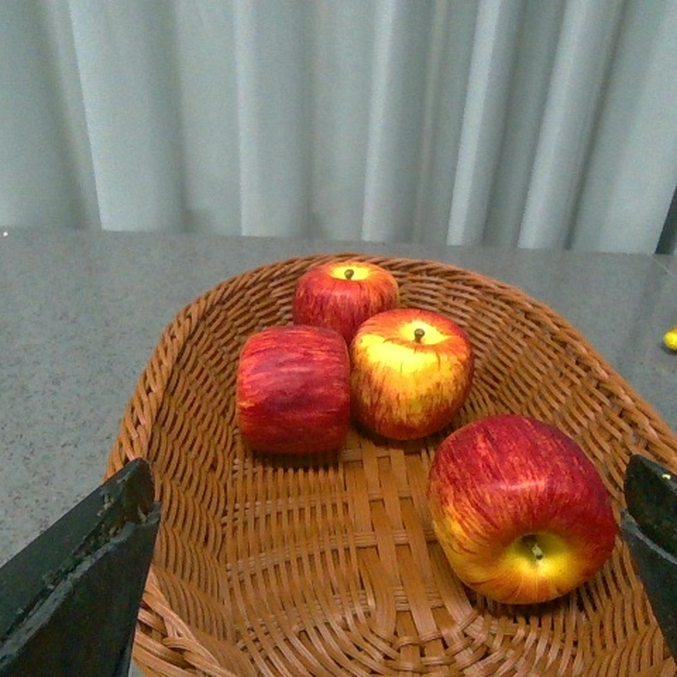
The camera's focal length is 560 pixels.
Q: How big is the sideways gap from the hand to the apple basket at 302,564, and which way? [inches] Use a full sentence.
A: The side offset from the fingertips to the apple basket at 302,564 works out to 0.8 inches left.
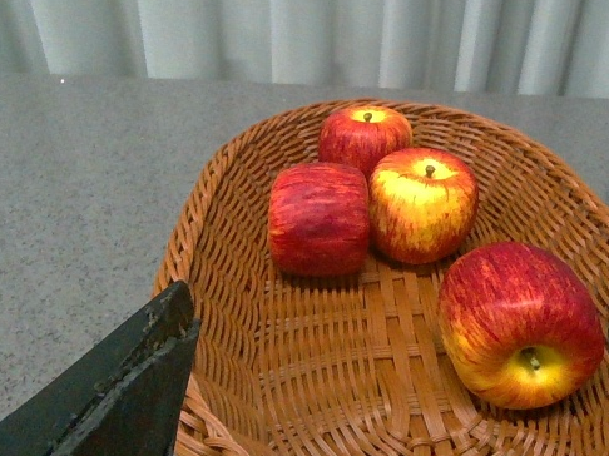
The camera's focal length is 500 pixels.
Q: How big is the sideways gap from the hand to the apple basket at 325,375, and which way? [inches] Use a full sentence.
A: The side offset from the fingertips to the apple basket at 325,375 works out to 0.8 inches left.
